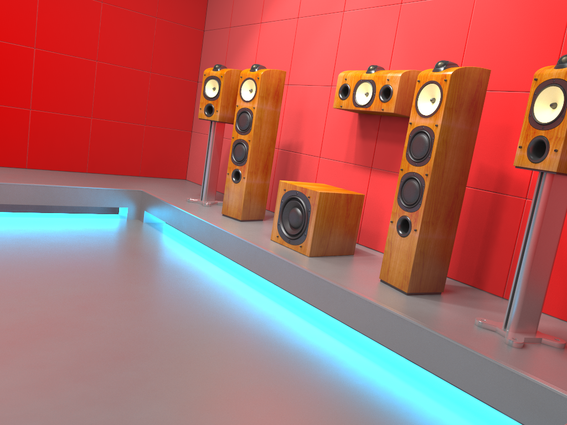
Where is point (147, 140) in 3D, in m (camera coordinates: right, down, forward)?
(-1.32, -0.70, 4.78)

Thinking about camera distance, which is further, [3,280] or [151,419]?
[3,280]

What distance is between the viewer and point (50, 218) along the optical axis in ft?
12.0

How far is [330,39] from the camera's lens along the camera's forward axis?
344cm

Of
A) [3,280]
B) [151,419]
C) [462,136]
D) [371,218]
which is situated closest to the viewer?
[151,419]

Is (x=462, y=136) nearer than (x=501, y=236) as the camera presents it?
Yes

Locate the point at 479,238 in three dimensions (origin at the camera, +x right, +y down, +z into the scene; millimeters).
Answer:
(1010, 133, 2527)

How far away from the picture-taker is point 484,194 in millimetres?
2512

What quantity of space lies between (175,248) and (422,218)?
71.6 inches

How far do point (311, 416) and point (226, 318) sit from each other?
0.80 metres

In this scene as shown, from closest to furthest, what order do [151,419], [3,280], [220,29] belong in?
[151,419], [3,280], [220,29]

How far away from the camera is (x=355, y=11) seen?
3.26 metres

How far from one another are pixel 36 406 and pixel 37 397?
50 mm

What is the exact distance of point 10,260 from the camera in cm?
261

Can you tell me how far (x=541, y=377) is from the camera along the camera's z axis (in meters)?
1.56

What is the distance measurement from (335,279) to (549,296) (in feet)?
3.20

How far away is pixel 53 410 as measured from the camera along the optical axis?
1.42 m

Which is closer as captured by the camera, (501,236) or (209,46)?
(501,236)

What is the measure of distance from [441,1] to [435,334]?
190 centimetres

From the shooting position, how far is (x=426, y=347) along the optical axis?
1.84 m

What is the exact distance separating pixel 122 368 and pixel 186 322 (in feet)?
1.59

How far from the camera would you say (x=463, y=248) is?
2598mm

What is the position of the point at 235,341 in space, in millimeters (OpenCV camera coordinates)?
(-202, 540, 2051)
